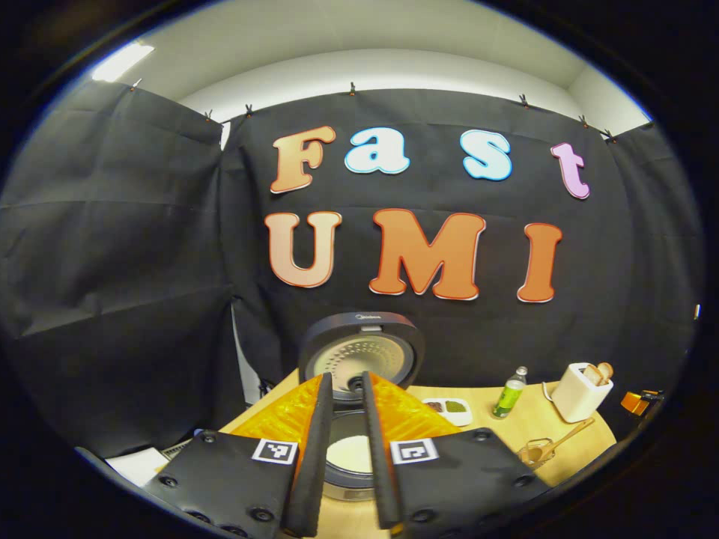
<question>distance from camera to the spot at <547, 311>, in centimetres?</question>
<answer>66.2 cm</answer>
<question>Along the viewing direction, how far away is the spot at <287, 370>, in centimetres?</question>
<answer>110.0 cm</answer>
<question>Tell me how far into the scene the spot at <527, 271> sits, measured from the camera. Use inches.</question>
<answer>26.5 in</answer>
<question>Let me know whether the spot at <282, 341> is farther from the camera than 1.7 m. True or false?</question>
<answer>False</answer>
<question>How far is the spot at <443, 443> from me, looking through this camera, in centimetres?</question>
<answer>6.1 cm</answer>
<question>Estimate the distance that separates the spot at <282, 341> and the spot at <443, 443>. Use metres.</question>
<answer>1.101 m</answer>
